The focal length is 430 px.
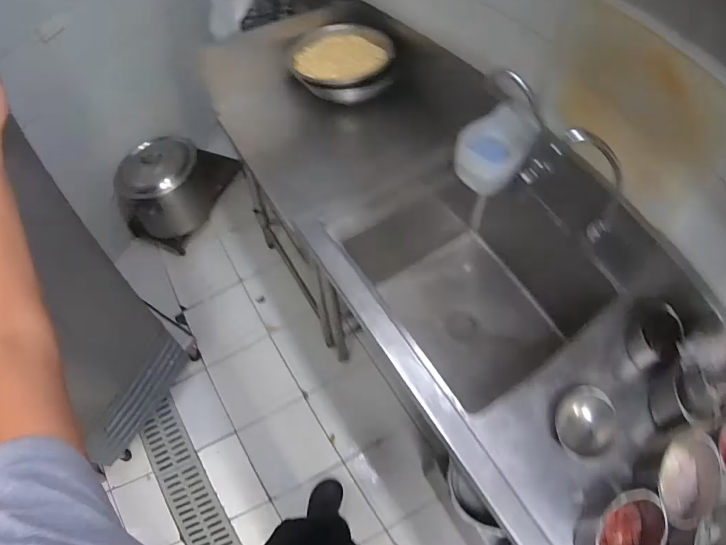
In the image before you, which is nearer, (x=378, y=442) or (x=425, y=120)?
(x=425, y=120)

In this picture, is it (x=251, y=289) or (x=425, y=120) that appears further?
(x=251, y=289)

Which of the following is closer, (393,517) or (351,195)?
(351,195)

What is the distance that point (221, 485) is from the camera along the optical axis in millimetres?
1282

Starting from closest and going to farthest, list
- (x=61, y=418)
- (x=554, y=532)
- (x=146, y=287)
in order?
(x=61, y=418)
(x=554, y=532)
(x=146, y=287)

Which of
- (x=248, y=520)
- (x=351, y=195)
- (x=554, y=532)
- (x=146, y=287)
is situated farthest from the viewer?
(x=146, y=287)

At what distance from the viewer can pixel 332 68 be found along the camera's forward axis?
1.106 meters

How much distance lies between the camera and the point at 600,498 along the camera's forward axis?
0.609m

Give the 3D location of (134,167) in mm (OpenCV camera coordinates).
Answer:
(-961, -445, 1590)

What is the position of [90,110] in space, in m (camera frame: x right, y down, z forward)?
(-1.167, -0.707, 1.482)

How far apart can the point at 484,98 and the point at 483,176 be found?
417mm

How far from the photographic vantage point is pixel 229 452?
1.361 meters

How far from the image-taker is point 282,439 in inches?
55.29

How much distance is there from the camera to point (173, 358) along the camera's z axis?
4.181 feet

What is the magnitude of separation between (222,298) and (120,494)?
0.911 meters

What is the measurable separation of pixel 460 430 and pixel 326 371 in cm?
93.1

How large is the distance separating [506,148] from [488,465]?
0.668m

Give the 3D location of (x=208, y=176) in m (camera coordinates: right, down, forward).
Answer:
(-0.692, -0.433, 1.806)

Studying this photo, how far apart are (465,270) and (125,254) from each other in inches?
59.23

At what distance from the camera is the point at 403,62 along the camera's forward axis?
1194mm

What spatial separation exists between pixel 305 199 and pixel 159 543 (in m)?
1.214

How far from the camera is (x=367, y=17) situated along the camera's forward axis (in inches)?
47.67

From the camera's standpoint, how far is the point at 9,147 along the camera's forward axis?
50.9cm
